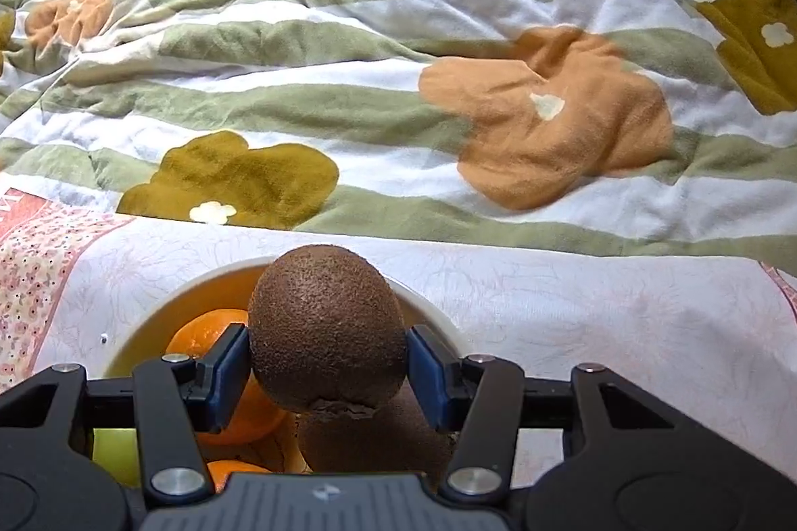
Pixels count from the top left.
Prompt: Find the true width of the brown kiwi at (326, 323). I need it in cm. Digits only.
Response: 4.2

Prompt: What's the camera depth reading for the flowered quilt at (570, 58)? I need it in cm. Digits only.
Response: 51.3

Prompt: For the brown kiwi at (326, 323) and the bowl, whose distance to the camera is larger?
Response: bowl

